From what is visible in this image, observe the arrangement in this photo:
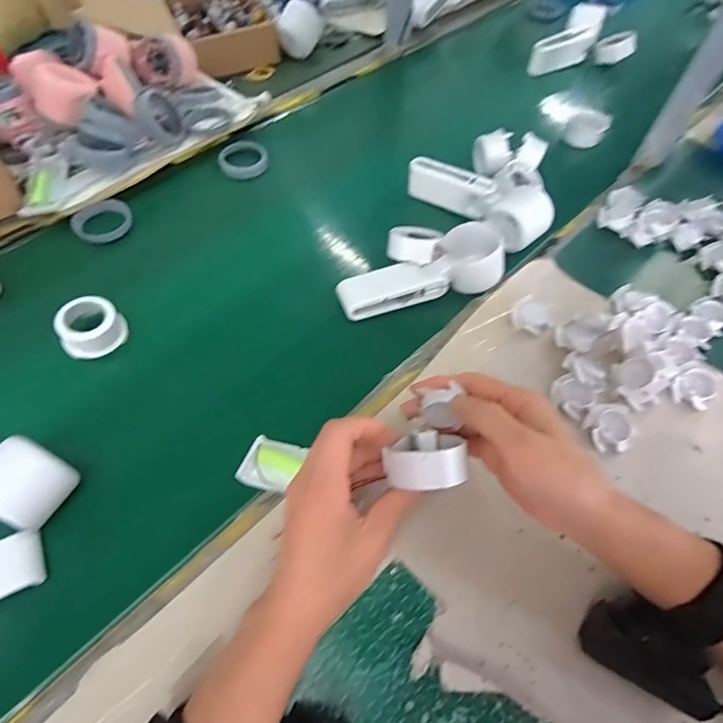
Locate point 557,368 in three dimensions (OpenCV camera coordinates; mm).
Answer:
(174, 7, 404)

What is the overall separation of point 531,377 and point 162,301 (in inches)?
16.64

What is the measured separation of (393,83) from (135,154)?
0.484 meters

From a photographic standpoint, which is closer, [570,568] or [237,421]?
[570,568]

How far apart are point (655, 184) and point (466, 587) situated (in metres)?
0.579

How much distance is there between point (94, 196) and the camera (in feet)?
1.699

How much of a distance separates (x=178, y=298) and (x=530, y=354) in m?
0.411

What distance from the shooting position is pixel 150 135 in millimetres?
547

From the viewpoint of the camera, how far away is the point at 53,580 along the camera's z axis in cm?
35.2

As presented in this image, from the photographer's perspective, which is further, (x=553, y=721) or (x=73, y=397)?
(x=73, y=397)

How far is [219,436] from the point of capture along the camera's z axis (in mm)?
545

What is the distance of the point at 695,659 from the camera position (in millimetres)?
260

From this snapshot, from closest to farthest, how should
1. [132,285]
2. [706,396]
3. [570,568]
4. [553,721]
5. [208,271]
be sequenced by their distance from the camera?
[553,721]
[570,568]
[706,396]
[132,285]
[208,271]

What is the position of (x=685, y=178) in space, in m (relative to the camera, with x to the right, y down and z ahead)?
(0.420, -0.236, 0.603)

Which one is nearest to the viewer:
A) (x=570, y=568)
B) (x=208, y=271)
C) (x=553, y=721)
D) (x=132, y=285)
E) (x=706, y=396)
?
(x=553, y=721)

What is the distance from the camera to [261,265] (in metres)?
0.616

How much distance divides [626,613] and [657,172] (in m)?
0.569

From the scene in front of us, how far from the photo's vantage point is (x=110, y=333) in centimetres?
41.4

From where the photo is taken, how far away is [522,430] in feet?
0.895

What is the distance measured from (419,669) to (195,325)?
0.446 m

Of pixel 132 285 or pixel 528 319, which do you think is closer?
pixel 528 319

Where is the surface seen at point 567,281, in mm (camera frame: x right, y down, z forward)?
(210, -80, 467)

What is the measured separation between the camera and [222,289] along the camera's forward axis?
58.9 centimetres
